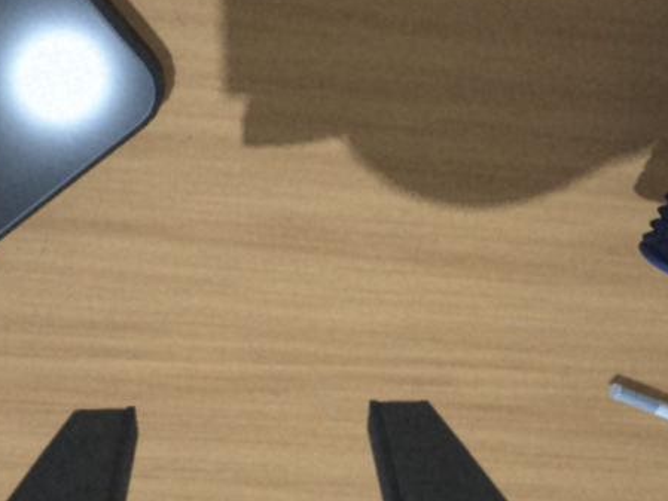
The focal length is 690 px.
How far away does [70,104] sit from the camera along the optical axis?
0.444ft

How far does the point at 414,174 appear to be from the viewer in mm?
160

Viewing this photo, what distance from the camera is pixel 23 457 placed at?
0.622 feet

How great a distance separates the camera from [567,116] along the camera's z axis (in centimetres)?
15.7

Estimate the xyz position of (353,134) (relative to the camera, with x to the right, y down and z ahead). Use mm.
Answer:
(4, -26, 154)

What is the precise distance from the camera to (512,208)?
0.167m

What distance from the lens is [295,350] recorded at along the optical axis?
18.1 centimetres

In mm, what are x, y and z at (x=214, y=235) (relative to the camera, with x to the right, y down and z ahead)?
(-28, -4, 162)

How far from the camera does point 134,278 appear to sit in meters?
0.166

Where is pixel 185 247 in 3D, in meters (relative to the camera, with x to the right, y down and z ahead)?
(-0.036, -0.001, 0.163)

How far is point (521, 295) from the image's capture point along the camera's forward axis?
17.9 centimetres

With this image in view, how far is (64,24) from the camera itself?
0.128 metres
